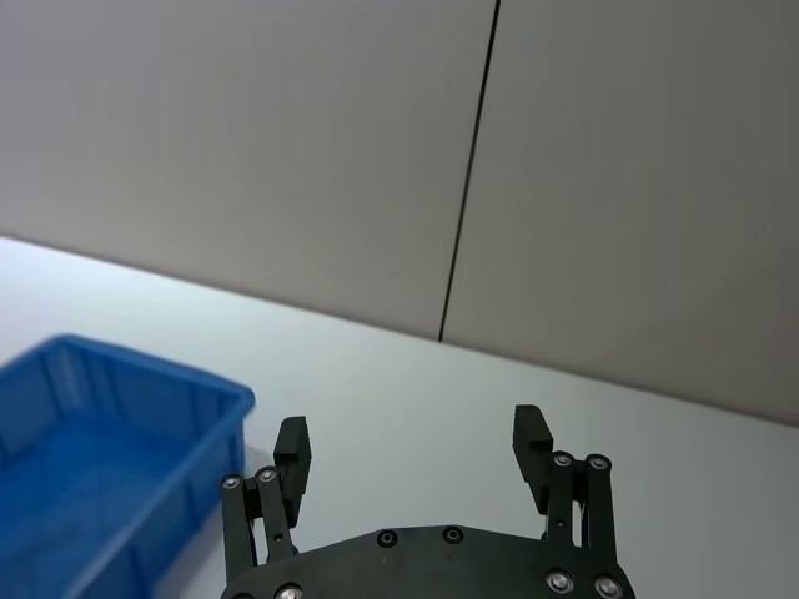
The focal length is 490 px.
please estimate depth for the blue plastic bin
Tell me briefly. Somewhere near 36.5 centimeters.
